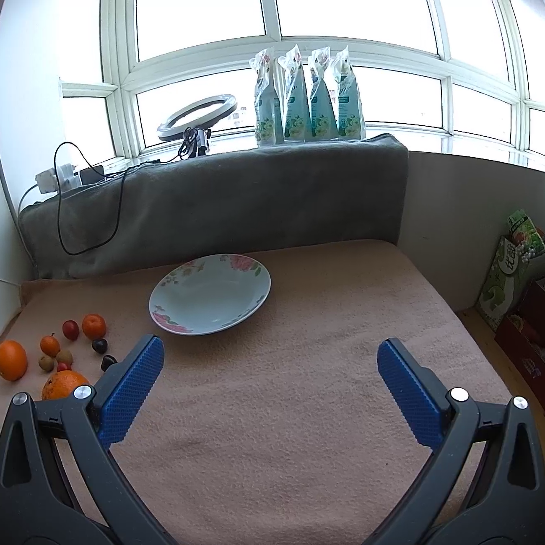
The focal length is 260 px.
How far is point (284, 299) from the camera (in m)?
0.362
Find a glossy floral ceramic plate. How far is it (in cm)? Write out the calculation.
Location: (200, 319)
Edge pixels: (150, 313), (270, 275)
Span in pixels = sqrt((270 - 150)^2 + (313 - 275)^2) = 126 px
Real span: about 17.9 cm
Depth = focal length * real span / span in pixels = 260 * 17.9 / 126 = 36.9 cm
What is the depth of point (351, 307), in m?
0.333
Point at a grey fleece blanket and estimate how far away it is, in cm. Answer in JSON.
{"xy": [225, 201], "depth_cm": 39.7}
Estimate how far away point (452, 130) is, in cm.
96.9
